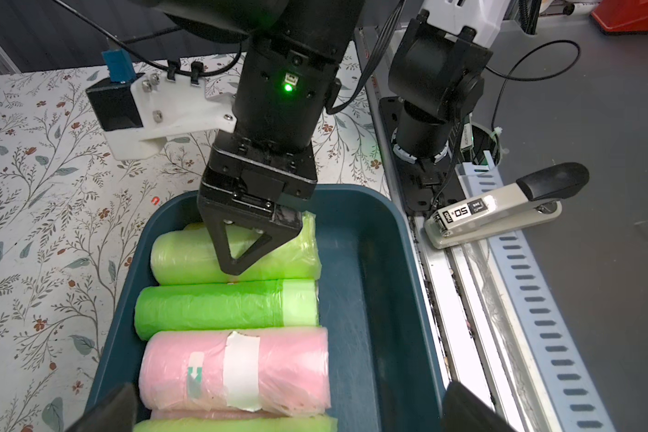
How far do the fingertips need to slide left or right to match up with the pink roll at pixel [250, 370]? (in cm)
left: 2 cm
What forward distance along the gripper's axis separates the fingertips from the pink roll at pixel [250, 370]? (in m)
about 0.08 m
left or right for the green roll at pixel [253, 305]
left
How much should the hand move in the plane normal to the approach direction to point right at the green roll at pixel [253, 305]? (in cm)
left: 2 cm; down: 7 cm
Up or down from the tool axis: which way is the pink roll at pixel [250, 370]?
down
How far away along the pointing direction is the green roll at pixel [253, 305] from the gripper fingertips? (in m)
about 0.13 m
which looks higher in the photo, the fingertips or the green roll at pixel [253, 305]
the green roll at pixel [253, 305]
